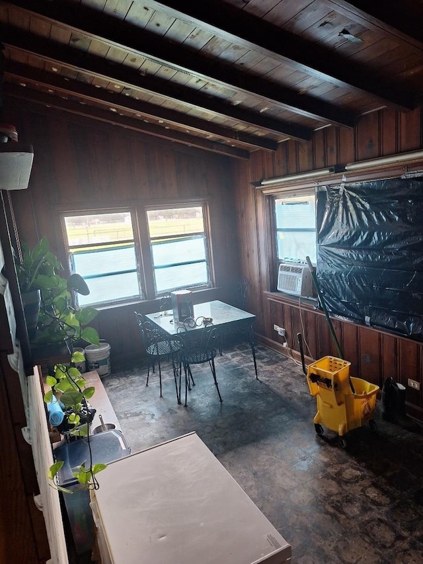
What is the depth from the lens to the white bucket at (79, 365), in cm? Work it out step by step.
Opposite edges: (78, 346), (81, 374)
Physical size across the line of sight ≈ 33.0 cm
Size in pixels = sqrt((81 - 78)^2 + (374 - 346)^2) = 28 px
Focal length ≈ 370 px
Distance from the camera = focal length * physical size / size in pixels = 370 * 33.0 / 28 = 436.1 cm
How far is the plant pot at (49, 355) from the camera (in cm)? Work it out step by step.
Opposite edges: (31, 351), (73, 351)
Physical size across the line of sight ≈ 14.6 cm
Size in pixels = 73 - 31 = 42 px
Distance from the camera = focal length * physical size / size in pixels = 370 * 14.6 / 42 = 128.6 cm
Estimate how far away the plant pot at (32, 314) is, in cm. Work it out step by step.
Opposite edges: (29, 290), (33, 338)
Physical size across the line of sight ≈ 18.2 cm
Size in pixels = sqrt((33 - 29)^2 + (338 - 290)^2) = 48 px
Distance from the camera = focal length * physical size / size in pixels = 370 * 18.2 / 48 = 140.3 cm
